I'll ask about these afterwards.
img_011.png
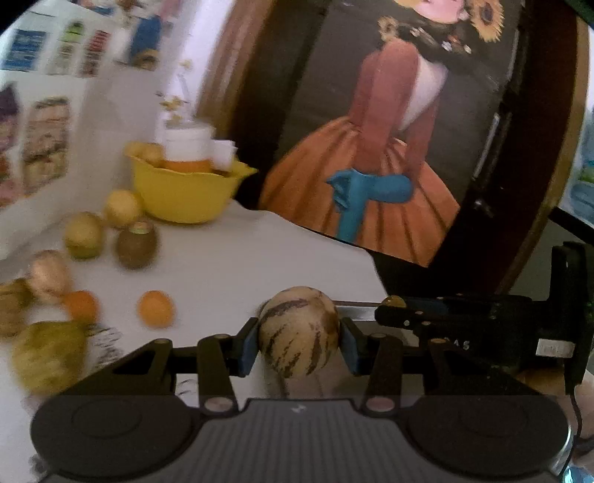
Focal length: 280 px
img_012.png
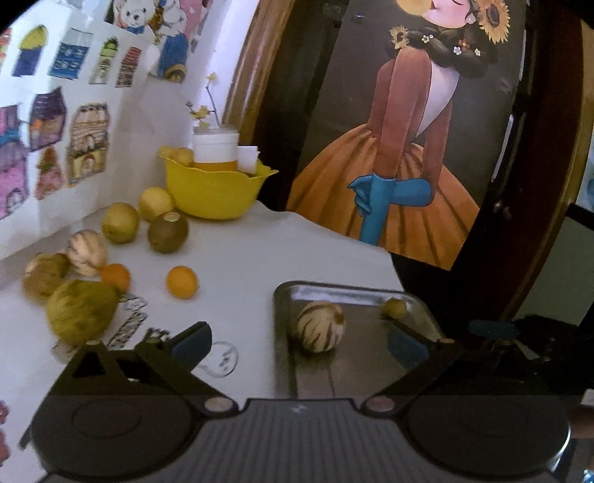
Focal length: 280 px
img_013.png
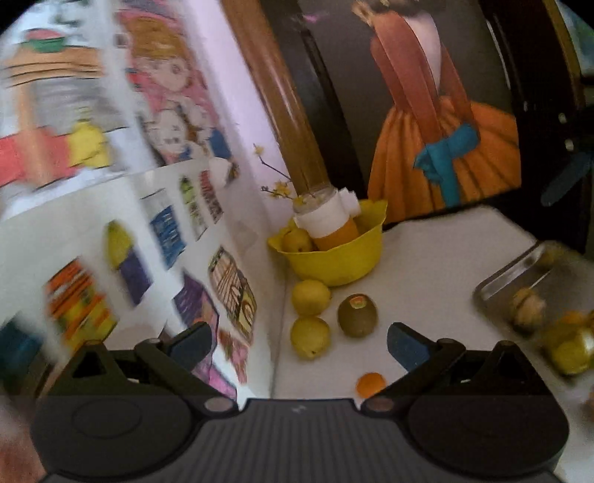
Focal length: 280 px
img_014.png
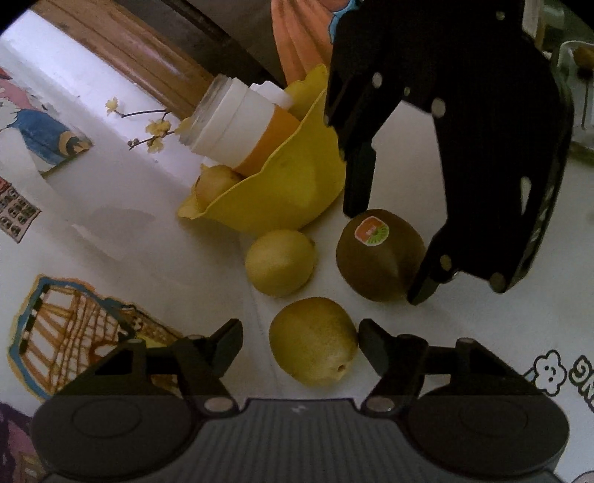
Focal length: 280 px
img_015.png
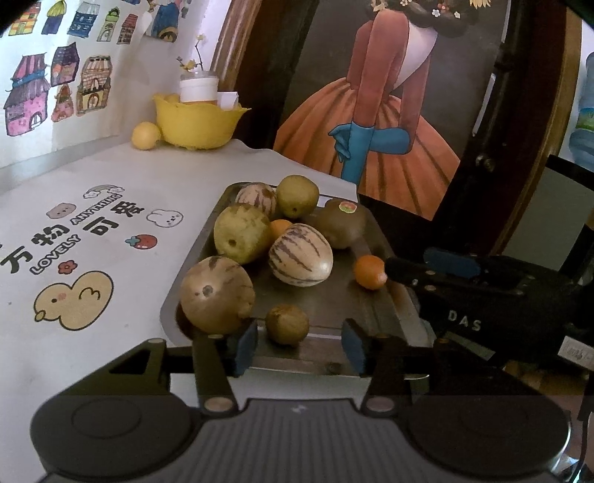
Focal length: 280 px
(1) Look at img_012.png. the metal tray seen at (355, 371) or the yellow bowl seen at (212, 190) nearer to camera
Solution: metal tray
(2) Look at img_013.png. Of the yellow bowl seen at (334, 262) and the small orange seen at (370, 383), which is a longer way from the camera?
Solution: yellow bowl
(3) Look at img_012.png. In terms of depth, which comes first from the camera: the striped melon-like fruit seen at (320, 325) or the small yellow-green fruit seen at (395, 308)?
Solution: striped melon-like fruit
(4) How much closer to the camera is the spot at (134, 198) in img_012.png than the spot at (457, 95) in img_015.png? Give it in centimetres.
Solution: 25.1
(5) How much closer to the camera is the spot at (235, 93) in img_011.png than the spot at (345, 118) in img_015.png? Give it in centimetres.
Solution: 31.2
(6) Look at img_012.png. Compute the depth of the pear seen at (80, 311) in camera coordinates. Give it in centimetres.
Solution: 15.6
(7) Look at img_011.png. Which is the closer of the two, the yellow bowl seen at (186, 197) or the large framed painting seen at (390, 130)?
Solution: yellow bowl
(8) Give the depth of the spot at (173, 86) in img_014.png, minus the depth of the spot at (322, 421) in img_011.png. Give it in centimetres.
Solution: 23.0
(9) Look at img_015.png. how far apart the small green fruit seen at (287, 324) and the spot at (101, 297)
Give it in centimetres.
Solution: 13.6
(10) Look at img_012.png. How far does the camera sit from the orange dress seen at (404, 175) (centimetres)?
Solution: 74.3
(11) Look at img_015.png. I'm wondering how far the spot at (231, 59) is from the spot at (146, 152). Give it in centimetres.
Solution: 31.7
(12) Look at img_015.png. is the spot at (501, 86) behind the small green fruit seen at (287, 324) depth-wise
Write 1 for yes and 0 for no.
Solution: 1
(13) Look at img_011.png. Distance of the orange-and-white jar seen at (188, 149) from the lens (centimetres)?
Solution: 35.6
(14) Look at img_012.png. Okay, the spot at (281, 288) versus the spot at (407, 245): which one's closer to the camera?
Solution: spot at (281, 288)
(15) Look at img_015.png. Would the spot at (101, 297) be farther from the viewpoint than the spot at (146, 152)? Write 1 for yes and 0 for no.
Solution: 0
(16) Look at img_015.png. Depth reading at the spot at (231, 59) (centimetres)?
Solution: 51.9
